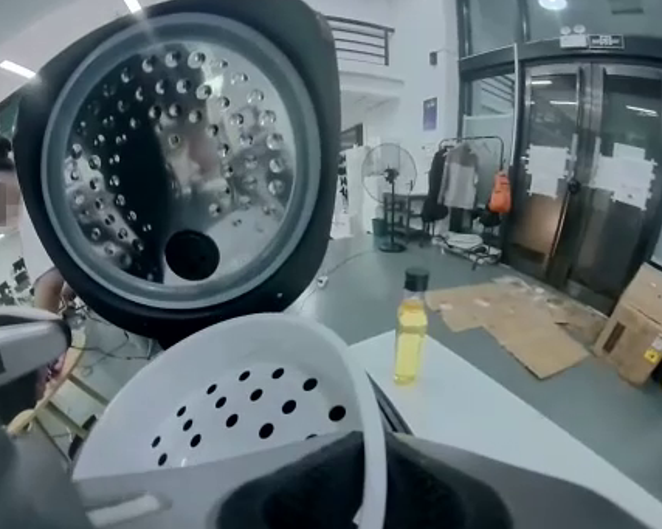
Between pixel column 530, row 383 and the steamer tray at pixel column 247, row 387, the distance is one hundred sixty-four centimetres.
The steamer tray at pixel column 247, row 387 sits fifteen centimetres from the camera.
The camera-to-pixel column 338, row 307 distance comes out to two hundred nine centimetres.
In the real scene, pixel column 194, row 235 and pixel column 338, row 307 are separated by one hundred ninety-five centimetres, point to point.
